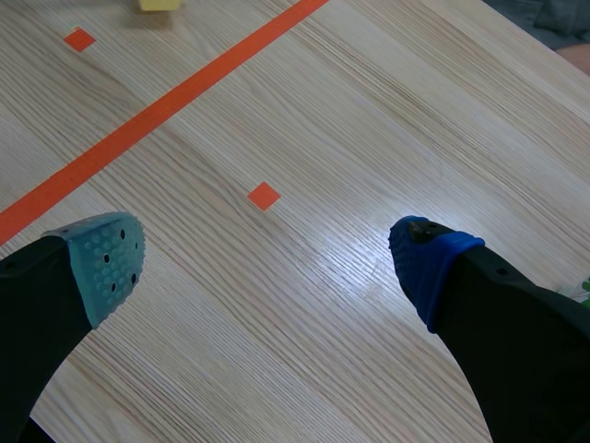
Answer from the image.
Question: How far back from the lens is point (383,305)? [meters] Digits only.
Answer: 0.284

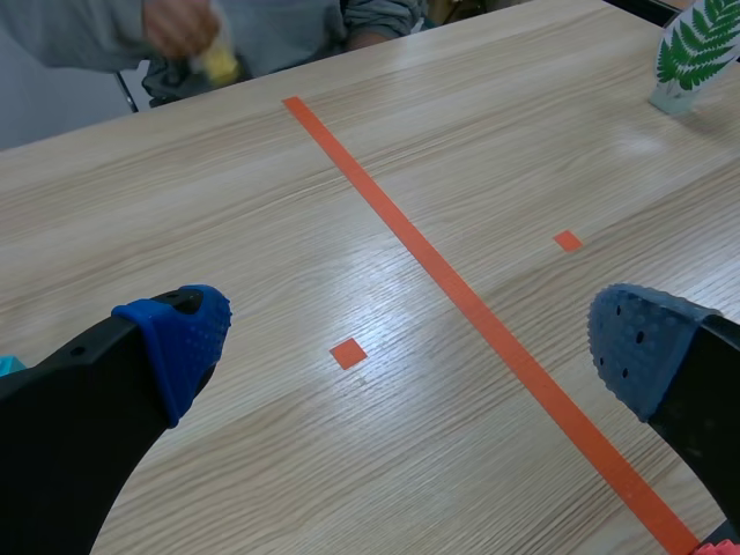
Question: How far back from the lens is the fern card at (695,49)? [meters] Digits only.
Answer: 0.475

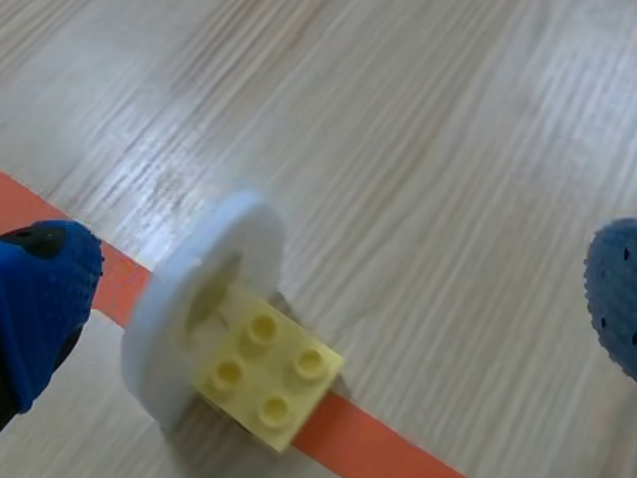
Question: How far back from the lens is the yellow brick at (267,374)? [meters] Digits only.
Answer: 0.178

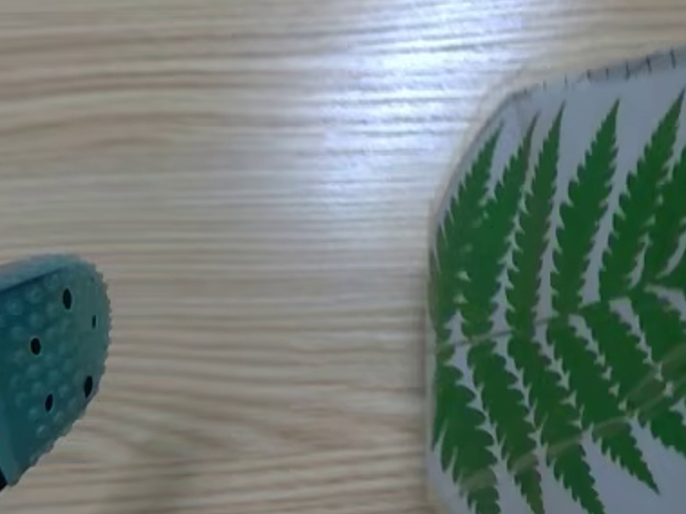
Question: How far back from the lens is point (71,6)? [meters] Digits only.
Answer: 0.213

